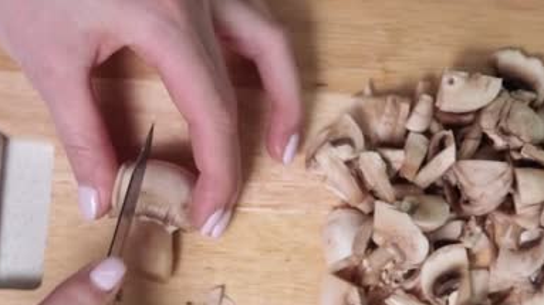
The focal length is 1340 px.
the mushroom being cut @ (155, 214) camera distance (meters): 0.488
the surface at (169, 122) depth value (meters): 0.512
straight-line distance the surface at (402, 256) to the mushroom being cut @ (155, 214) (meters): 0.092
distance camera to the surface at (388, 251) (meters): 0.493
the surface at (523, 12) observed depth (meters): 0.525
